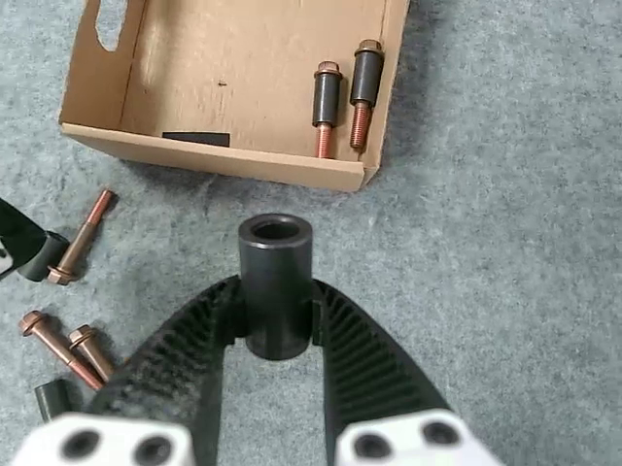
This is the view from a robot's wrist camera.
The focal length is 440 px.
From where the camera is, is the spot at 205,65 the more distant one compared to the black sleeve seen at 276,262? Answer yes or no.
Yes

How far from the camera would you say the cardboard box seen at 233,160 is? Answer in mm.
It's 265 millimeters away.

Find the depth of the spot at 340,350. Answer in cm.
The depth is 10.6 centimeters.

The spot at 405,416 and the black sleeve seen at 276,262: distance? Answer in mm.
It's about 51 millimeters.

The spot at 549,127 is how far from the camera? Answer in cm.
Its depth is about 31.1 centimeters.

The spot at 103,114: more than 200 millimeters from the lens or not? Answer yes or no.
Yes

